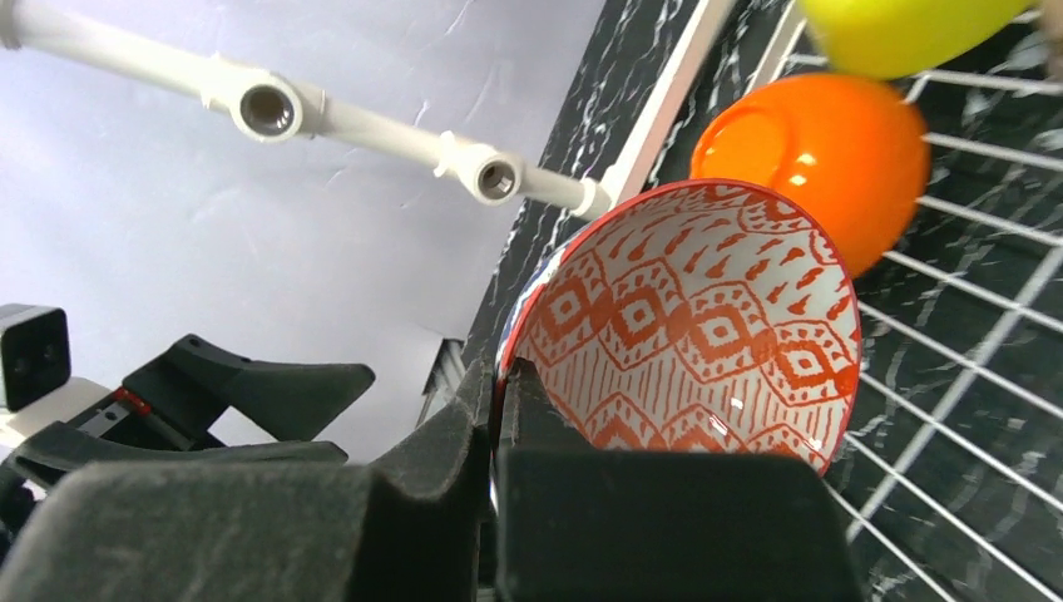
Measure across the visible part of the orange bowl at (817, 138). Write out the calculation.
True size ~ 9.1 cm
Edge pixels: (739, 100), (916, 209)
Size in pixels = sqrt((916 - 739)**2 + (209 - 100)**2) = 208 px
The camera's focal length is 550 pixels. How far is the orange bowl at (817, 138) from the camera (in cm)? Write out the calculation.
Depth = focal length * true size / size in pixels = 550 * 9.1 / 208 = 24.1 cm
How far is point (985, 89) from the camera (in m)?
0.263
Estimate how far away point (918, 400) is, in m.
0.262
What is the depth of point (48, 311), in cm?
26.3
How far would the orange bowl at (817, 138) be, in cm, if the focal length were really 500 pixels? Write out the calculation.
Depth = focal length * true size / size in pixels = 500 * 9.1 / 208 = 21.9 cm
